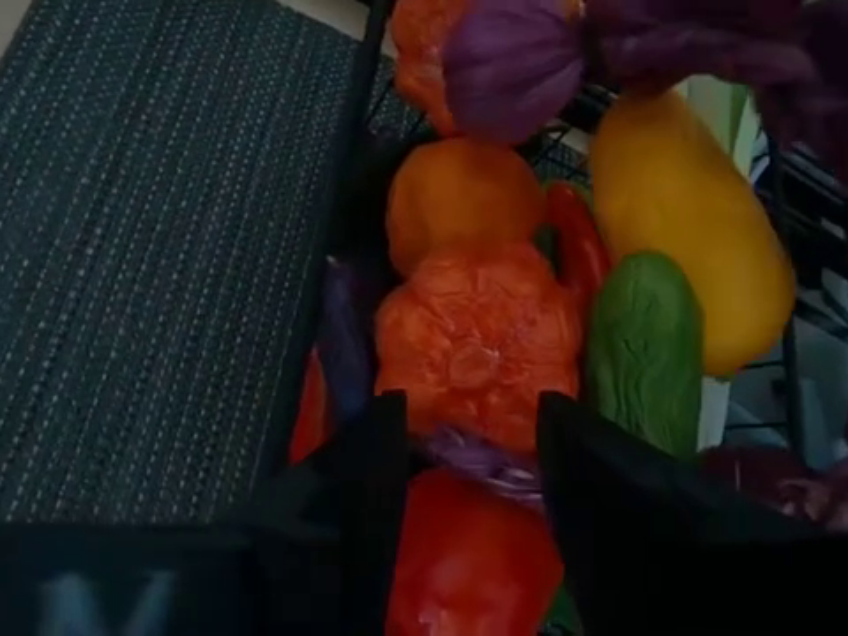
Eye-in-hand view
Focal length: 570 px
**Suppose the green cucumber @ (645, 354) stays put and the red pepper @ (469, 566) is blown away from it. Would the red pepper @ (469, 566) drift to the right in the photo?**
no

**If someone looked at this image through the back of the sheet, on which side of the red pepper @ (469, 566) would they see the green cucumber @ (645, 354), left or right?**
left

